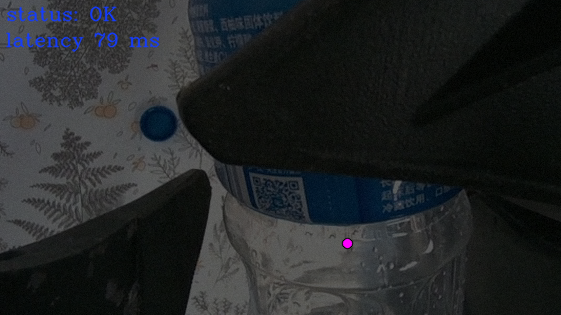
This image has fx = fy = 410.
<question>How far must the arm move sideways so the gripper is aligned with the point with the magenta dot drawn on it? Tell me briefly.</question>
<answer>Approximately 0.5 centimeters to the right.</answer>
